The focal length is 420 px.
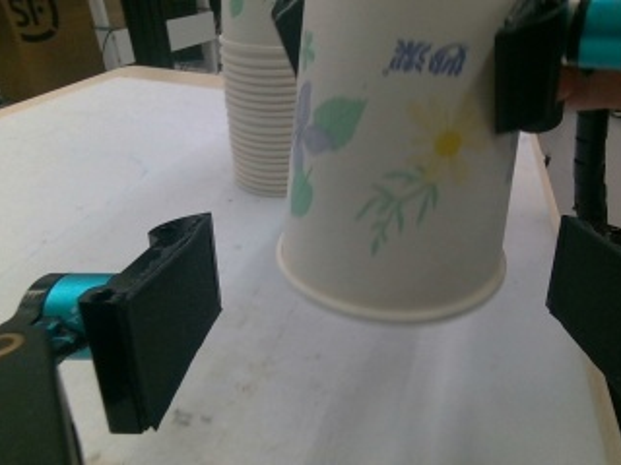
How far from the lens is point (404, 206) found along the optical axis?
8.9cm

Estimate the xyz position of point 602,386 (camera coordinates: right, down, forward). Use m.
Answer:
(0.131, 0.069, 0.177)

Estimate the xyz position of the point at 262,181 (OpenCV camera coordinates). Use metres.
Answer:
(-0.033, -0.037, 0.304)

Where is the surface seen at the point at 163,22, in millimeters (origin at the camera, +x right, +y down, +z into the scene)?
(-423, -612, 1255)

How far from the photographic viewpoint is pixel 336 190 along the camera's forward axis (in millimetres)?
93

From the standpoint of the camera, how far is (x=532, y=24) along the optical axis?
2.87 inches

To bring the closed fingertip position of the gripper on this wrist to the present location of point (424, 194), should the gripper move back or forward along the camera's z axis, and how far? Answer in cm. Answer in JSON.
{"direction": "back", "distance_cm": 2.5}

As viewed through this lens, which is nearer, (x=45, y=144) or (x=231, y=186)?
(x=231, y=186)

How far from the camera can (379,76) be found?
0.262 ft

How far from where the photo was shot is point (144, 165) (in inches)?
13.87

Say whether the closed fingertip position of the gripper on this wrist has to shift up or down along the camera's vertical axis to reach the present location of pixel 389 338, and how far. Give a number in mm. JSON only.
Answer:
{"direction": "down", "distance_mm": 44}

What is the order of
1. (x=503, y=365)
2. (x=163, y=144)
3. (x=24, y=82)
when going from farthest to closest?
(x=24, y=82) > (x=163, y=144) > (x=503, y=365)

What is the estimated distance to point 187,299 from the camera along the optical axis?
3.54 inches

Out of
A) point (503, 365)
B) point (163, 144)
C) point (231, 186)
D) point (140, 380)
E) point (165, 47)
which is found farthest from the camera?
point (165, 47)

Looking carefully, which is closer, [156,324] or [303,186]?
[156,324]

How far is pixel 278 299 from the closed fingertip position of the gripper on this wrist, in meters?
0.12

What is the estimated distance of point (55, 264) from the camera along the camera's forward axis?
0.25m

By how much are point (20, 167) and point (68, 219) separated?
0.10 m

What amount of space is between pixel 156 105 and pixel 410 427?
426mm

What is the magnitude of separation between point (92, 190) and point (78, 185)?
0.62 inches

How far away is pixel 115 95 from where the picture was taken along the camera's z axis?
0.49 m

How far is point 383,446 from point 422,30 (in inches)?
5.77

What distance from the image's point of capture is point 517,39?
74mm

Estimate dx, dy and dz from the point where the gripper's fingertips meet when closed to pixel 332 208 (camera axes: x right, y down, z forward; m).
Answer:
(-0.014, -0.013, -0.017)

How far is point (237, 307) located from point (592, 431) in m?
0.17

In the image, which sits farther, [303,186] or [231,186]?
[231,186]
